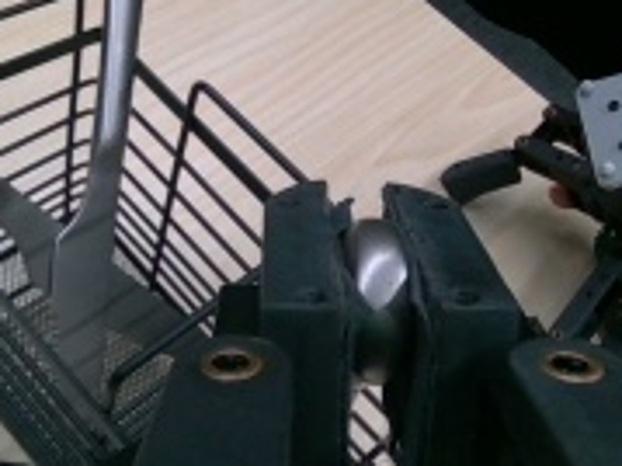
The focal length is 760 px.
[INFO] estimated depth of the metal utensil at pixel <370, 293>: 9 cm
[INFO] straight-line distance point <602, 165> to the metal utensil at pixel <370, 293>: 23 cm
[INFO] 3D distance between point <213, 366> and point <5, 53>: 37 cm
